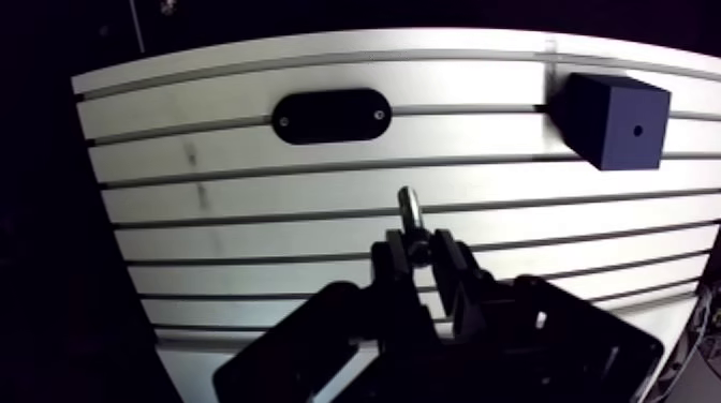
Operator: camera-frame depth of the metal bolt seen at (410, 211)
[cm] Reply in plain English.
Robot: From the viewpoint of this photo, the metal bolt seen at (410, 211) is 19.0 centimeters away.
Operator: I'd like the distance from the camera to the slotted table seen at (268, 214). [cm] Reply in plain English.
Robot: The z-distance from the camera to the slotted table seen at (268, 214) is 41.1 centimeters.
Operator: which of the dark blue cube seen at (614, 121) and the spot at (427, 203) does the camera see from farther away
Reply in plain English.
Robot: Of the dark blue cube seen at (614, 121) and the spot at (427, 203), the camera is farther from the spot at (427, 203).
